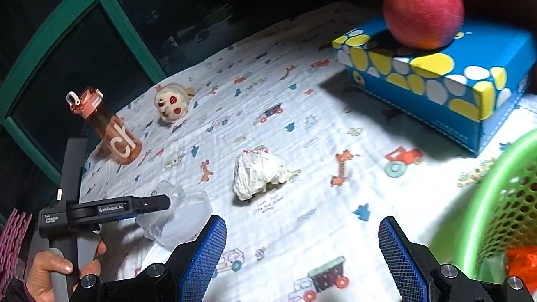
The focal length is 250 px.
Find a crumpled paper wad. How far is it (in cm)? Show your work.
Location: (257, 172)
Edge pixels: (233, 181), (280, 158)
Size in pixels = sqrt((280 - 233)^2 + (181 - 158)^2) = 52 px
Real size ≈ 5.8 cm
Distance from the camera = focal length * real size / size in pixels = 250 * 5.8 / 52 = 27.9 cm
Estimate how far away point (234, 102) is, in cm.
49.5
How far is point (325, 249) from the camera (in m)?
0.217
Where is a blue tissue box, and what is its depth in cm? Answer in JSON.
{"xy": [436, 73], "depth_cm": 18.8}
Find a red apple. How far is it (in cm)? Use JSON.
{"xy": [423, 5], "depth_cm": 17.6}
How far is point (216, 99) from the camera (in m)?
0.539
